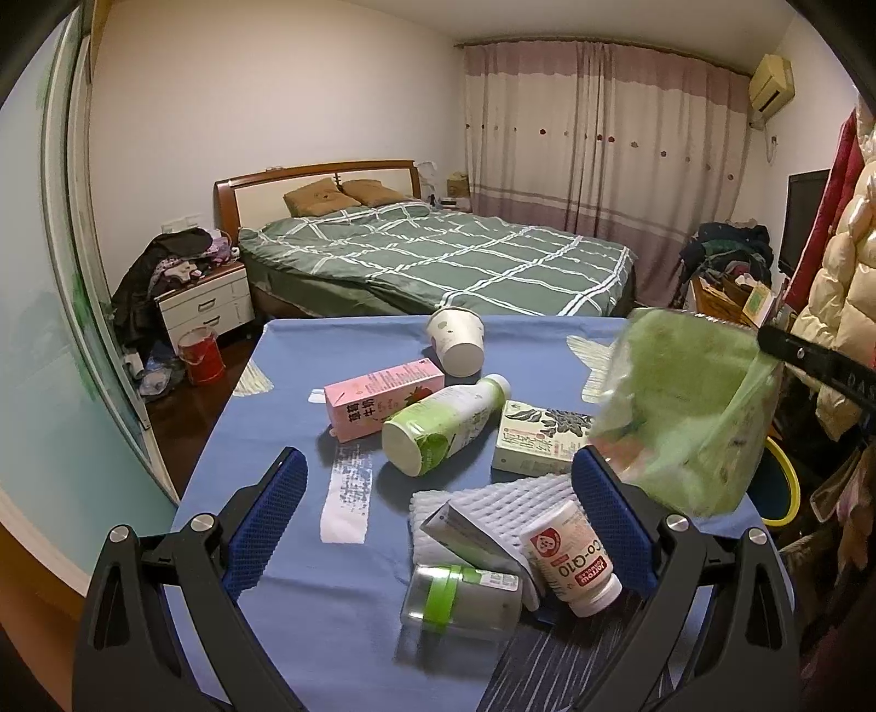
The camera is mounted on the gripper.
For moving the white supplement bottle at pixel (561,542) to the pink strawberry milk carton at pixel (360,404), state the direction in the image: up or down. up
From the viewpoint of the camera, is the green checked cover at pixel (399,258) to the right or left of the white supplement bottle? left
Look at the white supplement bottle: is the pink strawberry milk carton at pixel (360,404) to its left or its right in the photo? left
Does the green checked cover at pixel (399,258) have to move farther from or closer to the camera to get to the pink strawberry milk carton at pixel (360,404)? closer
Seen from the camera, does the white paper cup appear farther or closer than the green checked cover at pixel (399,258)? closer
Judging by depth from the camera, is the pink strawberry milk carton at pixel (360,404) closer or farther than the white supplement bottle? farther
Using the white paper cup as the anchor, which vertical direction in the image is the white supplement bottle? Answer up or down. down
